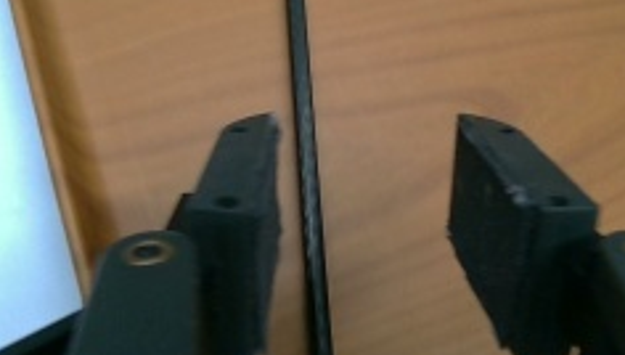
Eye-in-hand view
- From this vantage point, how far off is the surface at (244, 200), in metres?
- 0.078 metres from the camera.
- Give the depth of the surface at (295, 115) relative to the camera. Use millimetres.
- 147 millimetres from the camera.
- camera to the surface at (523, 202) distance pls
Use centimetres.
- The depth is 7.6 centimetres.
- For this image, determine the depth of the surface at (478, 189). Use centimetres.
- 9.1 centimetres or so.
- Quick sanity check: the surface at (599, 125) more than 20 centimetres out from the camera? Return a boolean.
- False
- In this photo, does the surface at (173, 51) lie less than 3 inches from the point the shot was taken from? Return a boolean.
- False
